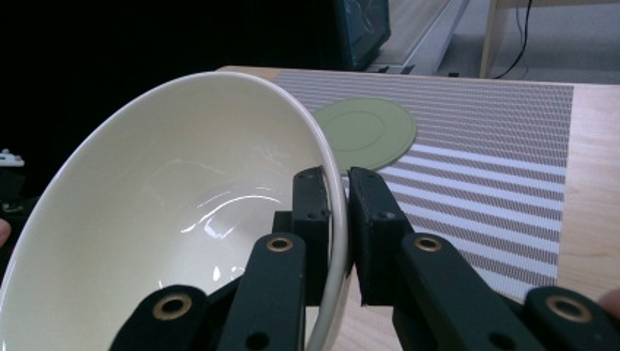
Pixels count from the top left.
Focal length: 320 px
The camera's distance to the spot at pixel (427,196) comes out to thirty-two centimetres.
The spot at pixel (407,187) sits thirty-three centimetres from the camera.
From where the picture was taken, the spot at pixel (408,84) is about forty-eight centimetres away.
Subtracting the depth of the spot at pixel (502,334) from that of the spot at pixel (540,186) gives twenty-five centimetres.
